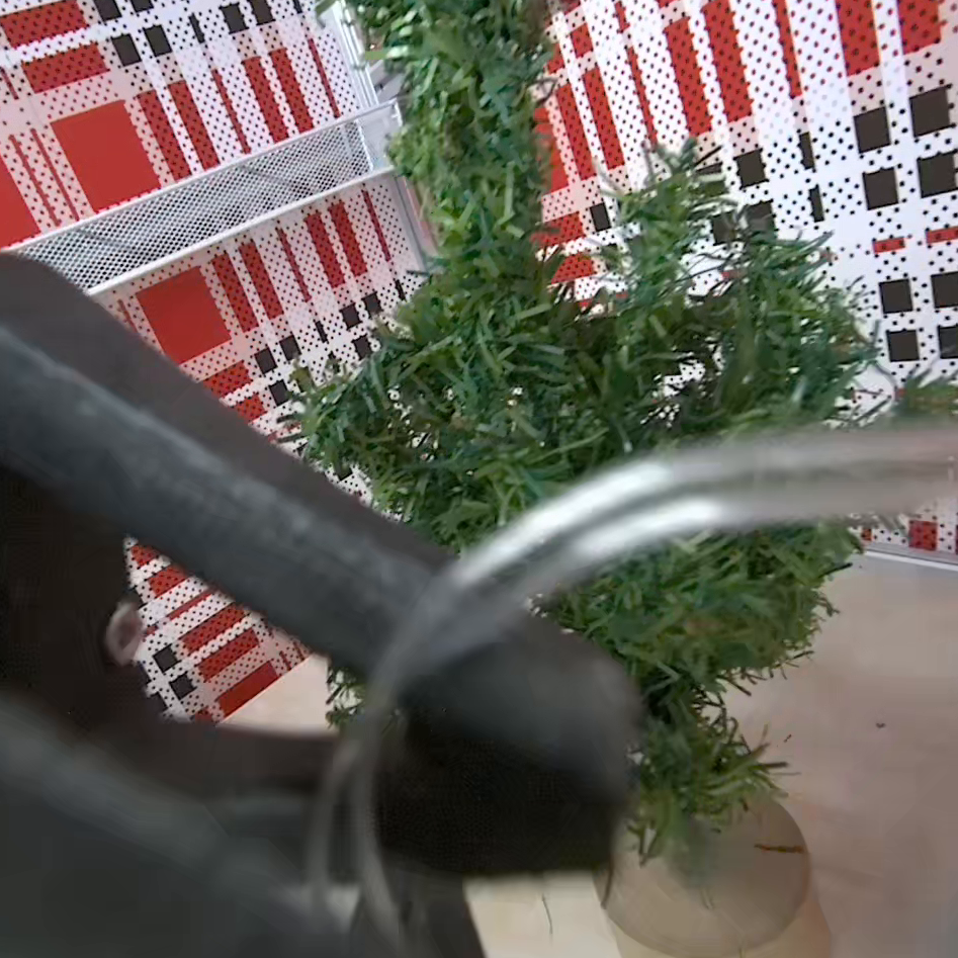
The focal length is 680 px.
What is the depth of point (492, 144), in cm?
19.9
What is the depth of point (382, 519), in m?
0.063
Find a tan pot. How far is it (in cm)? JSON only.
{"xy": [717, 913], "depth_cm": 28.7}
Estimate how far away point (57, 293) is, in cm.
7.0
